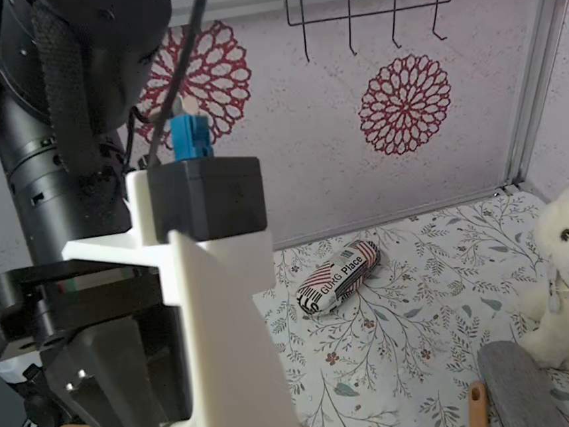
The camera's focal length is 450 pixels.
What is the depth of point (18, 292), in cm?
17.6
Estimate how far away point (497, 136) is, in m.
0.865
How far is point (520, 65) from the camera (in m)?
0.788
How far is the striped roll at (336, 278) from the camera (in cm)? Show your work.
Physical size ~ 16.0 cm
Opposite edges: (302, 311), (374, 243)
Size in the image = sqrt((374 - 302)**2 + (311 - 243)**2) = 99 px
Distance = focal length * physical size / size in the image = 450 * 16.0 / 99 = 72.7 cm
